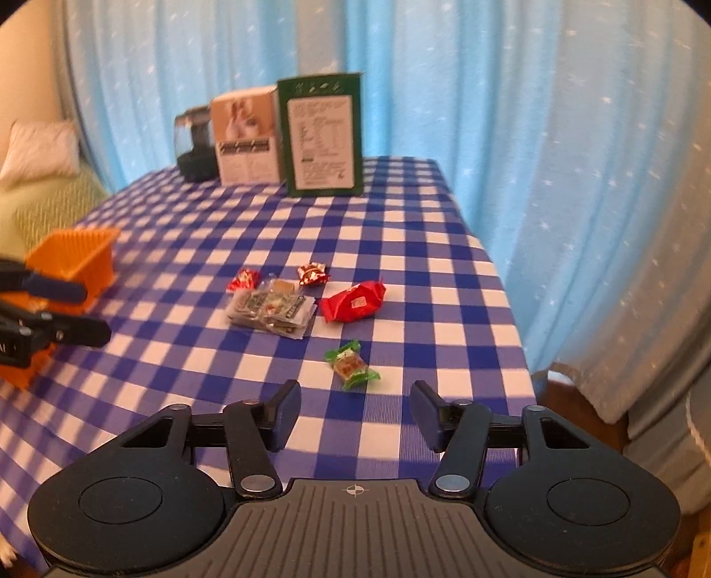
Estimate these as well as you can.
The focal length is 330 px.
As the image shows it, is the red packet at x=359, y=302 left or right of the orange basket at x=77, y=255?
right

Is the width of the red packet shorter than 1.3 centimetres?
no

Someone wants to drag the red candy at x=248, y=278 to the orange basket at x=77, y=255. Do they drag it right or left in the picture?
left

